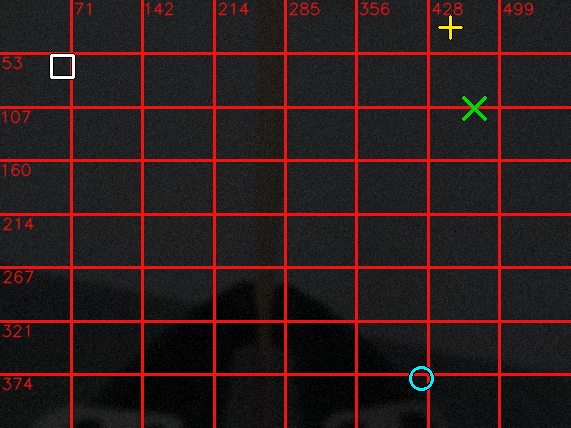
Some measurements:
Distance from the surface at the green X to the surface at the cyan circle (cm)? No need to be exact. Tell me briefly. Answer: Best guess: 29 cm.
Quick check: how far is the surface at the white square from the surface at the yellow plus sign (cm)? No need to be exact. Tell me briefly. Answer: About 31 cm.
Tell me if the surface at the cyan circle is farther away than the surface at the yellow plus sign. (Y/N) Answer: Y
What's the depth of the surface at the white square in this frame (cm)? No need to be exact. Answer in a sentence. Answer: That's 34 cm.
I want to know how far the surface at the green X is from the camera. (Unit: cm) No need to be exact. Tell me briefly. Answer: Looks like 32 cm.
